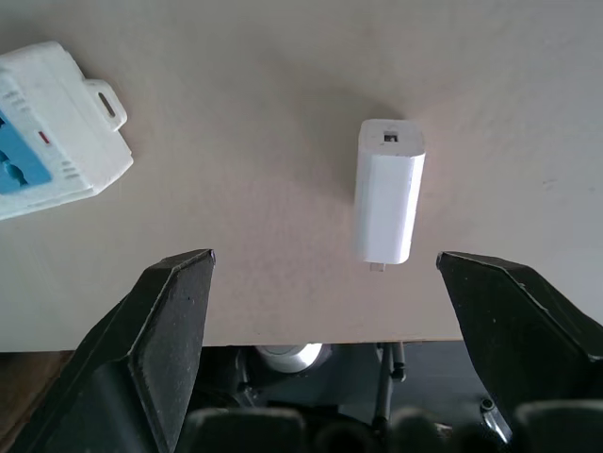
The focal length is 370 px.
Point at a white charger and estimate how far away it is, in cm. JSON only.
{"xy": [390, 143], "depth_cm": 13.5}
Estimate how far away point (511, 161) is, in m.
0.166
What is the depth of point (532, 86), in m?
0.147
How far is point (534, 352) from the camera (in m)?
0.066
